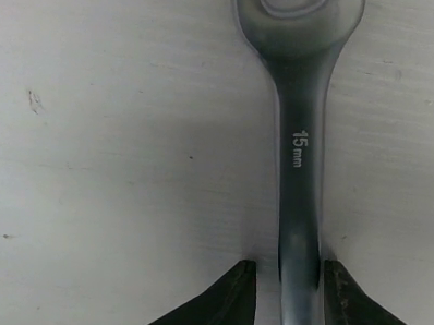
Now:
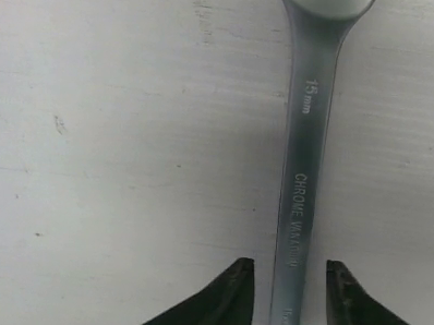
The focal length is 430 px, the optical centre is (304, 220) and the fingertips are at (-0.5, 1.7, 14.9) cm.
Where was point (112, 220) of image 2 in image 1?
[99, 221]
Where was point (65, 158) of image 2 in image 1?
[41, 146]
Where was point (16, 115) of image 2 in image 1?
out of view
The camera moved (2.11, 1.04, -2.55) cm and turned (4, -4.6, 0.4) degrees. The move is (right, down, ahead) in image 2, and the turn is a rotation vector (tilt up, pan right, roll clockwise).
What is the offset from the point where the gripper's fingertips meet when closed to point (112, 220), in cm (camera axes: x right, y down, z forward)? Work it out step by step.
Same point in image 1: (99, 221)
Lens distortion: small
Without the rotation = (99, 221) rotated by (-4, 4.6, -0.4) degrees = (140, 252)
Shift in y = 252 - 220 = 32 px
Pixels from centre = 252 - 220 = 32 px
Depth = (focal length * move down - pixels from centre * move ahead) / shift = (430 * 1.04 - 32 * (-2.55)) / 32 = (447.2 - (-81.6)) / 32 = 528.8 / 32 = 16.5 cm
Right of the camera = (x - centre x) * depth / focal length = (112 - 304) * 16.5 / 430 = -7.4 cm
Down from the camera = (y - centre y) * depth / focal length = (220 - 220) * 16.5 / 430 = 0.0 cm
From the fingertips = (right, down, depth) - fingertips = (-7.4, 0.0, 16.5) - (-0.5, 1.7, 14.9) = (-6.9, -1.7, 1.6) cm
Between the fingers? no
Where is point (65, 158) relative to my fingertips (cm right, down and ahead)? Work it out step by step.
Same point in image 1: (41, 146)
Lens distortion: small
Without the rotation = (41, 146) rotated by (-4, 4.6, -0.4) degrees = (88, 181)
Shift in x = 88 - 65 = 23 px
Pixels from centre = 88 - 304 = -216 px
Depth = (focal length * move right - pixels from centre * move ahead) / shift = (430 * 2.11 - (-216) * (-2.55)) / 23 = (907.3 - 550.8) / 23 = 356.5 / 23 = 15.5 cm
Right of the camera = (x - centre x) * depth / focal length = (65 - 304) * 15.5 / 430 = -8.6 cm
Down from the camera = (y - centre y) * depth / focal length = (158 - 220) * 15.5 / 430 = -2.2 cm
From the fingertips = (right, down, depth) - fingertips = (-8.6, -2.2, 15.5) - (-0.5, 1.7, 14.9) = (-8.1, -3.9, 0.6) cm
Between the fingers? no
